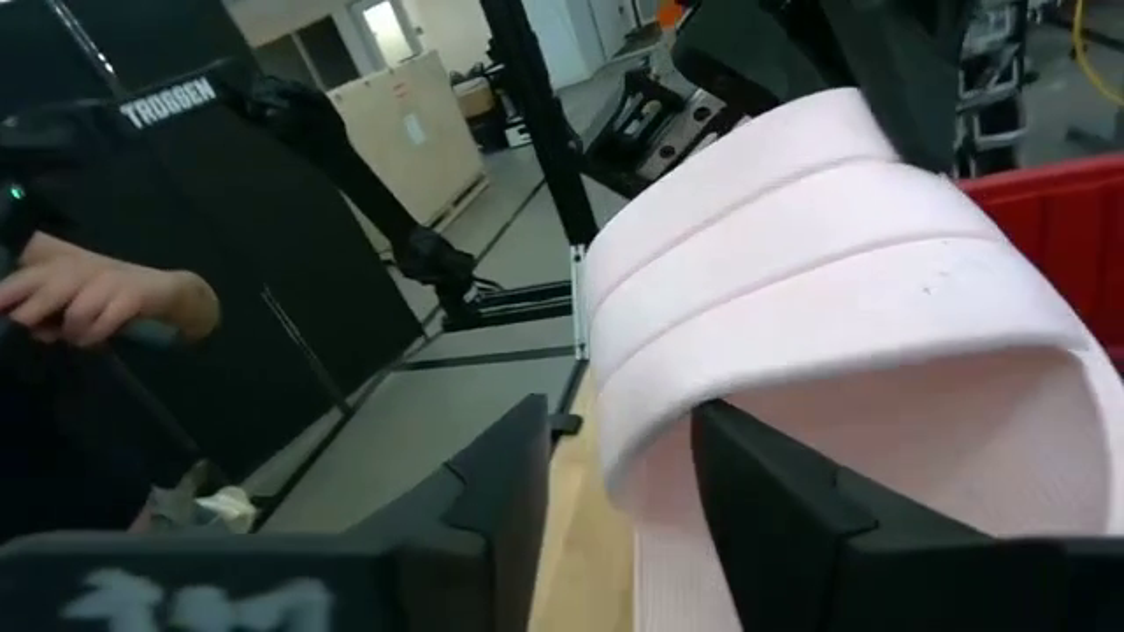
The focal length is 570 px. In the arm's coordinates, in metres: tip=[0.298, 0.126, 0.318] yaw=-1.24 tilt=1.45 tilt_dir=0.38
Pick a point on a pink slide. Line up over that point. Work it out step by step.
Pink slide: at (814, 292)
Going straight down, the gripper lands at: (627, 434)
Gap right in the image ≈ 0.040 m
Gap up in the image ≈ 0.002 m
Image right, in the arm's axes = (cos(yaw), sin(yaw)) = (cos(-1.24), sin(-1.24)) = (0.325, -0.946)
Image up, in the arm's axes = (-sin(yaw), cos(yaw)) = (0.946, 0.325)
Move = gap right · image right + gap up · image up = 0.040 · (0.325, -0.946) + 0.002 · (0.946, 0.325) = (0.015, -0.037) m
Target = tip + move = (0.298, 0.126) + (0.015, -0.037) = (0.313, 0.089) m
Length of the move = √(0.015² + (-0.037)²) = 0.040 m
Lined up already (within 0.02 m)? 0.040 ≥ 0.02, so no
